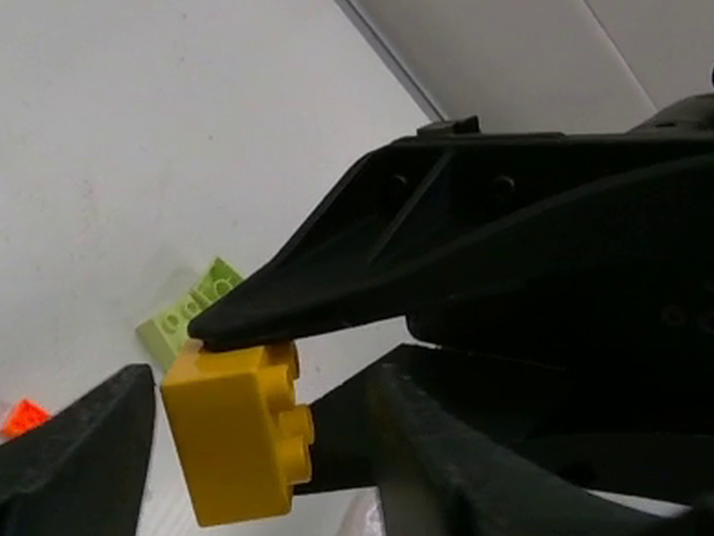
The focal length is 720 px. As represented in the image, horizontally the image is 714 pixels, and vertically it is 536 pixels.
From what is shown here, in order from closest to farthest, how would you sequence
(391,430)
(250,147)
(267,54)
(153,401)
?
(391,430) → (153,401) → (250,147) → (267,54)

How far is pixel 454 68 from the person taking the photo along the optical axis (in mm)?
740

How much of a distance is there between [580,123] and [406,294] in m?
0.633

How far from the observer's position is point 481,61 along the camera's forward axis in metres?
0.725

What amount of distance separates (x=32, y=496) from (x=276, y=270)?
0.312ft

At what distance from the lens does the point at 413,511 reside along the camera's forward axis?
9.1 cm

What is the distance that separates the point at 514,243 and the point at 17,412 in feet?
0.859

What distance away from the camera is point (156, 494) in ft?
1.183

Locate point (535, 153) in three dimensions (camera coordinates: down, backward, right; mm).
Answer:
(-26, -170, 40)

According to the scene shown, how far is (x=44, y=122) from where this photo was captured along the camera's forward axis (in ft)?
1.307

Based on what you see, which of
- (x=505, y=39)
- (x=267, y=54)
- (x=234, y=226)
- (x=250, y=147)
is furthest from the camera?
(x=505, y=39)

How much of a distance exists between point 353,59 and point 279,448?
0.543 meters

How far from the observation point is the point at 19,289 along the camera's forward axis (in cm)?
35.1

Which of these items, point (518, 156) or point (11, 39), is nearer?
point (518, 156)

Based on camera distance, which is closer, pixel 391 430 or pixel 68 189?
pixel 391 430

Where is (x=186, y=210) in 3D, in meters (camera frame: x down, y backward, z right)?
(-0.036, -0.447, -0.108)

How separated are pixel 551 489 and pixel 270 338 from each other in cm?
7.7

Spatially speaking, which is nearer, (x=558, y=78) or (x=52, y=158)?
(x=52, y=158)

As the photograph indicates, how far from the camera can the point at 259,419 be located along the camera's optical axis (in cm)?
13.8

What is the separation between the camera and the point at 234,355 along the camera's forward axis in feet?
0.476

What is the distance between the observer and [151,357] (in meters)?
0.390

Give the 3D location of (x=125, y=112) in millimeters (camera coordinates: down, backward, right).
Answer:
(-97, -441, -145)

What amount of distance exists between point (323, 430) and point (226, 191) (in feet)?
1.067
